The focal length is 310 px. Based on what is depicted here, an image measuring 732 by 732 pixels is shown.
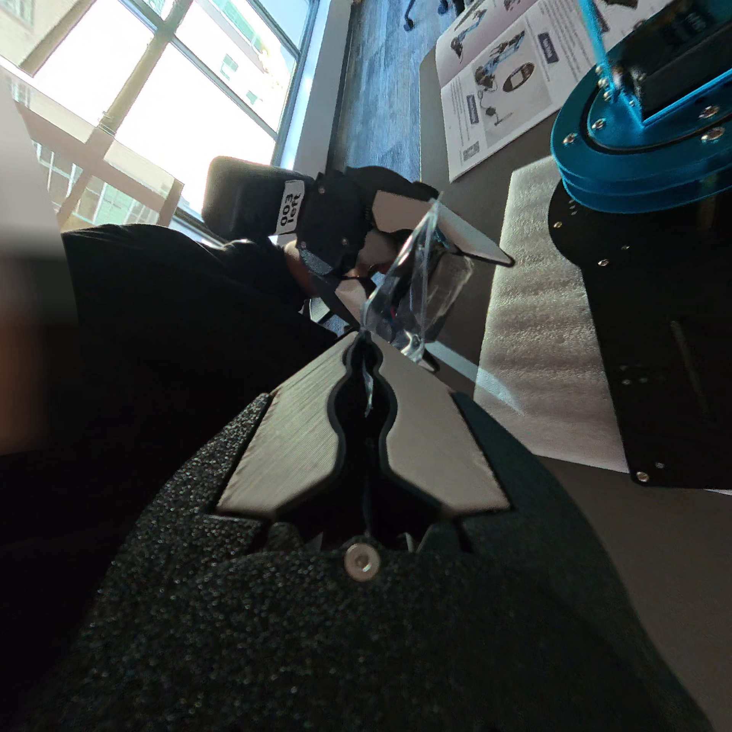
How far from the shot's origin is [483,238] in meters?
0.183

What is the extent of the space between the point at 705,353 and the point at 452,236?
0.515 feet

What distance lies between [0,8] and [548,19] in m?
2.240

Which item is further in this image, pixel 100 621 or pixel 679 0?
pixel 679 0

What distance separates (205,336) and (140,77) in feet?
7.973

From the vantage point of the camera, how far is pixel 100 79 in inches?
62.87

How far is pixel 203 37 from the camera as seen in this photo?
86.12 inches

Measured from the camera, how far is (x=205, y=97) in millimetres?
2100

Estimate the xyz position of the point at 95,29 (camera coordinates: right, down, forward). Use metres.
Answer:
(-1.435, -1.788, 1.632)

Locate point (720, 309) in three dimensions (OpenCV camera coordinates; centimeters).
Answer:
(20.2, -3.2, 17.5)

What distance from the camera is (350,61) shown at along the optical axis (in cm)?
300.0

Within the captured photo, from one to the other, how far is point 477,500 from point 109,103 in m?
2.495

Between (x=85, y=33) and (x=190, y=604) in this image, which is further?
(x=85, y=33)

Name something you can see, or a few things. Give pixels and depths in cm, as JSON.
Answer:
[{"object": "bag", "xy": [419, 293], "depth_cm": 14.4}, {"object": "white foam sheet", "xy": [535, 356], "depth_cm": 24.4}, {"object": "open booklet", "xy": [495, 79], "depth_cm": 38.9}, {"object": "black plate", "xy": [653, 317], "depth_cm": 19.5}]

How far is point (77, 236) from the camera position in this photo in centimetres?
28.9

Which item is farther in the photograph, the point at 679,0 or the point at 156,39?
the point at 156,39

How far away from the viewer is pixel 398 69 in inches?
87.43

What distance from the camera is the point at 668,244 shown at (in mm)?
202
